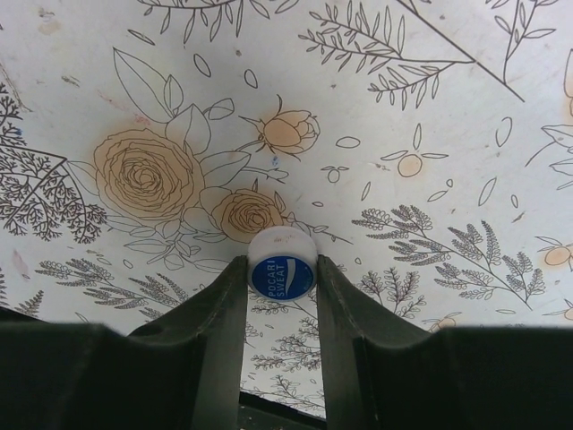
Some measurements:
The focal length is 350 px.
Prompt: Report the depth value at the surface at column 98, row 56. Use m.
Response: 0.107 metres

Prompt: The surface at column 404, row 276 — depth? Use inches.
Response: 6.4 inches

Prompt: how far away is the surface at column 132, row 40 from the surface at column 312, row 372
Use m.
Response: 0.187 metres

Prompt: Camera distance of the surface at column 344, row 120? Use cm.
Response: 12.0 centimetres

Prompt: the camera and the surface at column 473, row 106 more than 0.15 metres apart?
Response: no

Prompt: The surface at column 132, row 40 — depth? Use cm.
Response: 10.5 centimetres

